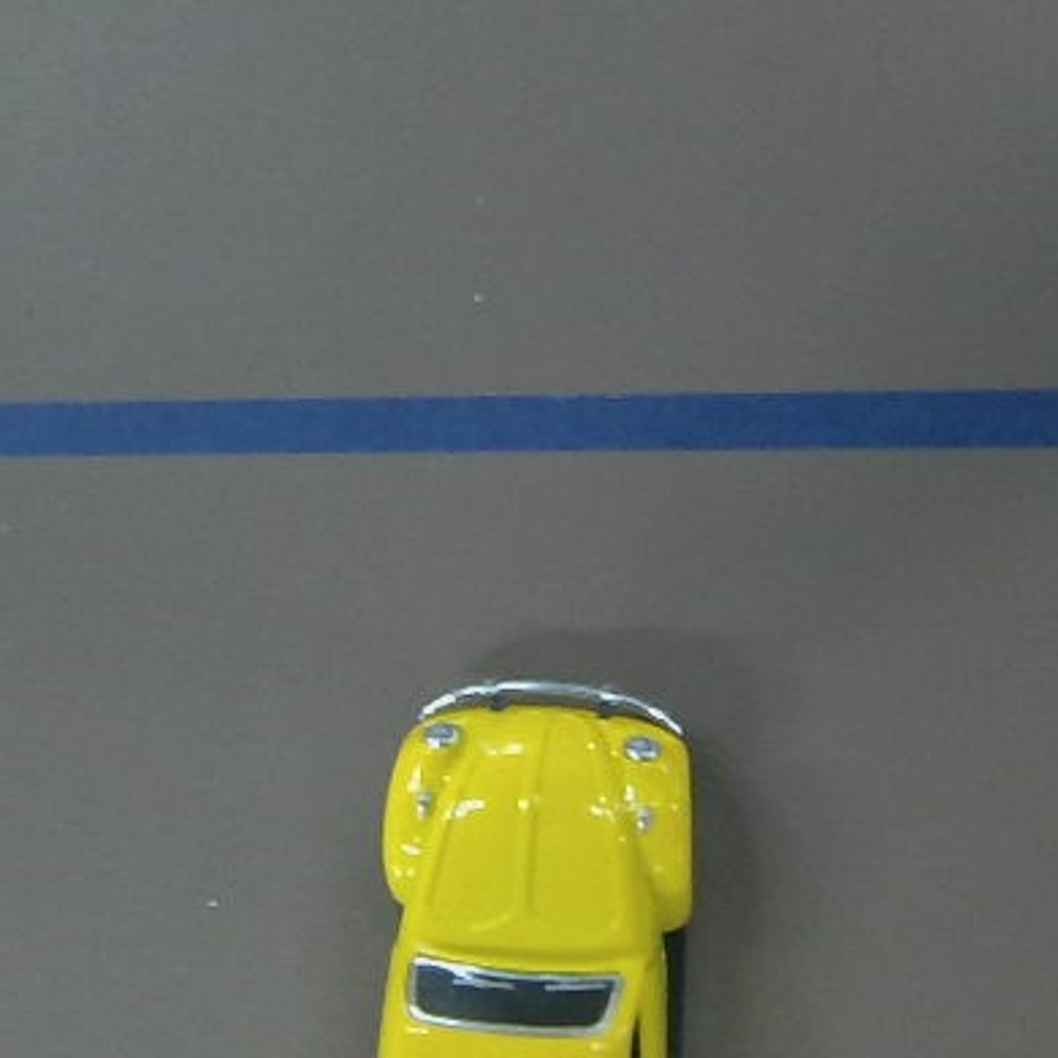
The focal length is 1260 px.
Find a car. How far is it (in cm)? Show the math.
Location: (541, 798)
Edges: (386, 869), (690, 869)
Span in pixels = 690 − 386 = 304 px
Physical span ≈ 4.6 cm
Distance = focal length × physical span ÷ span in pixels = 1260 × 4.6 ÷ 304 = 19.1 cm
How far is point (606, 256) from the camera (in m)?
0.225
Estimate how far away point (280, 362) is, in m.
0.228
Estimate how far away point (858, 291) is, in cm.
21.9
